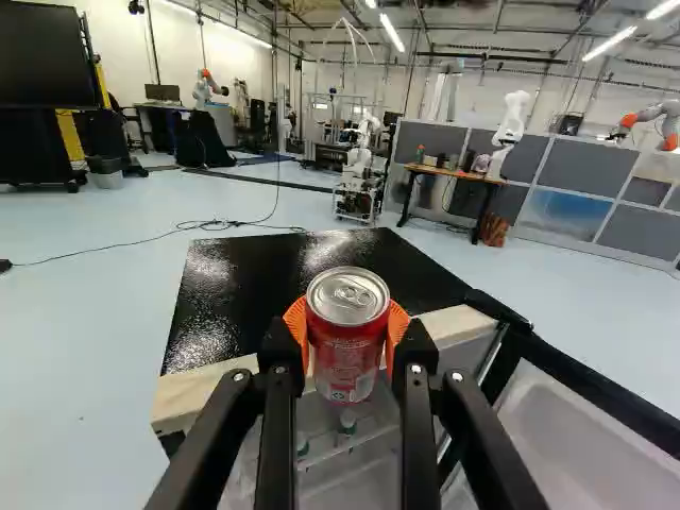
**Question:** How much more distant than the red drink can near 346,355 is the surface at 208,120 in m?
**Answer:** 4.51 m.

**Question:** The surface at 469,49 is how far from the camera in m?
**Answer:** 6.12 m.

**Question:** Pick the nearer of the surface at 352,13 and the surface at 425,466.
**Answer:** The surface at 425,466.

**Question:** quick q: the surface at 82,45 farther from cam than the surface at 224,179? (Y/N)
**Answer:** N.

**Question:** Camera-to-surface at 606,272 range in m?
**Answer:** 2.73 m.

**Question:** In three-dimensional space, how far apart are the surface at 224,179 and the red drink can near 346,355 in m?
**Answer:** 4.90 m.

